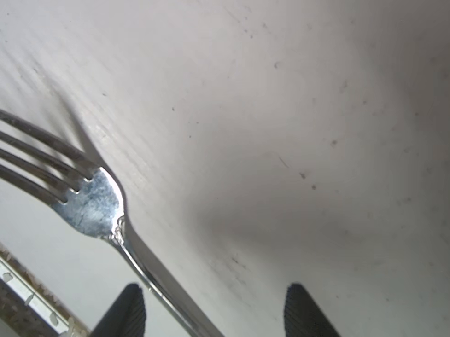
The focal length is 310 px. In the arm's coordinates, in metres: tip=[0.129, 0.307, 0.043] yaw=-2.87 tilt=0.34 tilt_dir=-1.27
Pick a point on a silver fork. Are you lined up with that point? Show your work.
Silver fork: pixel (84, 194)
Going straight down, the gripper lands at: (215, 243)
Gap right in the image ≈ -0.054 m
Gap up in the image ≈ 0.019 m
Image right, in the arm's axes = (cos(yaw), sin(yaw)) = (cos(-2.87), sin(-2.87)) = (-0.963, -0.268)
Image up, in the arm's axes = (-sin(yaw), cos(yaw)) = (0.268, -0.963)
Move = gap right * image right + gap up * image up = -0.054 * (-0.963, -0.268) + 0.019 * (0.268, -0.963) = (0.057, -0.004) m
Goal = tip + move = (0.129, 0.307) + (0.057, -0.004) = (0.186, 0.303) m
Distance to move = sqrt(0.057^2 + (-0.004)^2) = 0.057 m
Lined up (within 0.02 m)? 0.057 >= 0.02, so no
